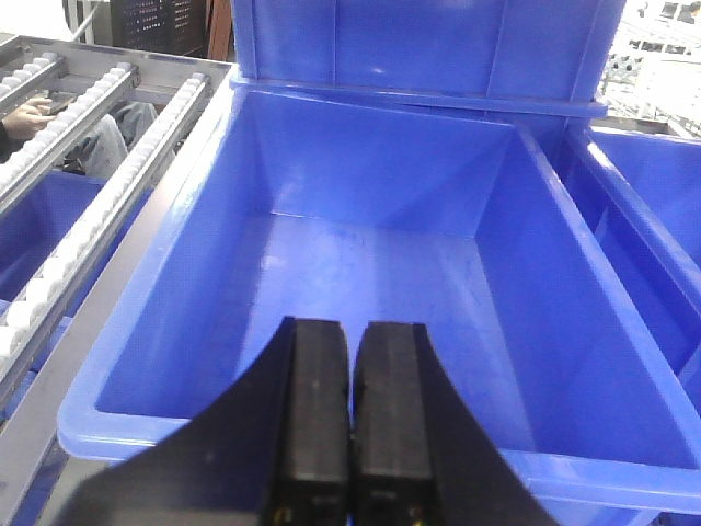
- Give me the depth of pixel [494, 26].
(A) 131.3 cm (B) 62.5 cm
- (B) 62.5 cm
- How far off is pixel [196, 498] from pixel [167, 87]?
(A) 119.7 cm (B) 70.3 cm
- (A) 119.7 cm
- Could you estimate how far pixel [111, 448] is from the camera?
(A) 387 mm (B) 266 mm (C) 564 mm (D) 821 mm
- (B) 266 mm
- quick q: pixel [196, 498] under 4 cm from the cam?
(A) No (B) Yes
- (A) No
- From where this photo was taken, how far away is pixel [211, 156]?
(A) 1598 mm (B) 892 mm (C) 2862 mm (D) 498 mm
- (D) 498 mm
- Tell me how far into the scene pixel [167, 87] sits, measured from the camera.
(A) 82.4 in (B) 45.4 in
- (B) 45.4 in
